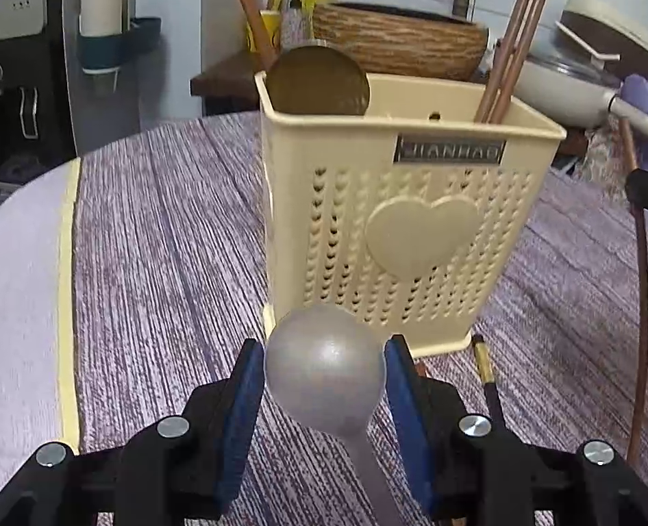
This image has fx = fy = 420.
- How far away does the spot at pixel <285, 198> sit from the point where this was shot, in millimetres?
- Approx. 163 millimetres.
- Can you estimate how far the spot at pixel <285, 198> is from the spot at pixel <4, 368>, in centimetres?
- Approx. 21.5 centimetres.
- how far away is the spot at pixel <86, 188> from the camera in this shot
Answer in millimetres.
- Approx. 374 millimetres.
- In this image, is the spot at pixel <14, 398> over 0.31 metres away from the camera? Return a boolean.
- False
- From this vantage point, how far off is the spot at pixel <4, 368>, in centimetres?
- Approx. 20.5 centimetres.
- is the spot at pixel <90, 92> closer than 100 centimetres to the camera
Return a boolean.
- True
